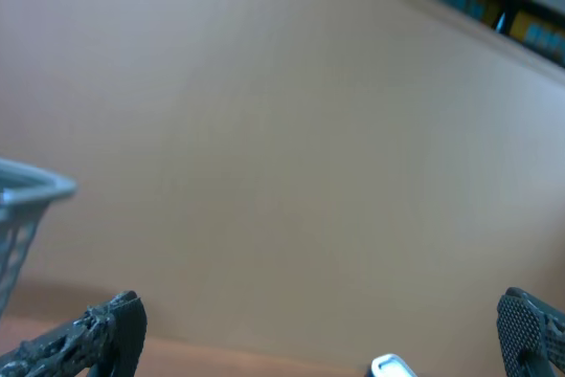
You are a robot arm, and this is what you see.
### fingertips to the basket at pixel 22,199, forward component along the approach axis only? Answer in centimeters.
15.2 cm forward.

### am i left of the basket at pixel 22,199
Nope.

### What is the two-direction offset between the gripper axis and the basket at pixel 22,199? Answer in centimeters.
22.5 cm left, then 4.6 cm down.

